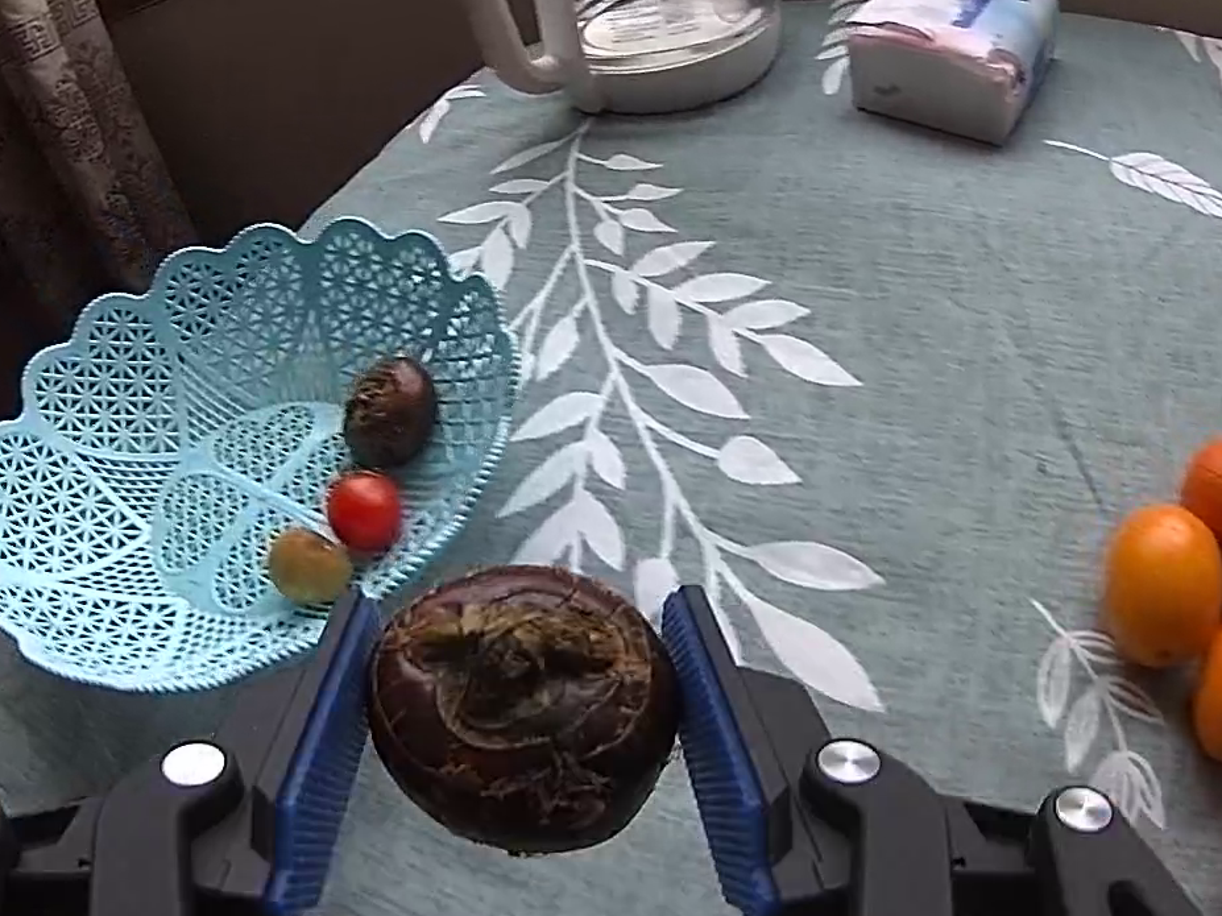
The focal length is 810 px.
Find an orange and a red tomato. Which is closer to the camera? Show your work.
Orange: pixel (1162, 604), depth ~ 15.7 cm
Red tomato: pixel (364, 509), depth ~ 26.6 cm
Compare the depths: 15.7 < 26.6
Answer: orange
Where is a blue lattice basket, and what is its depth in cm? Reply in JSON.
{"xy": [173, 438], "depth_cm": 32.7}
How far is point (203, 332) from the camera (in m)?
0.340
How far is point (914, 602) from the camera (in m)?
0.209
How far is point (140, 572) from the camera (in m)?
0.283
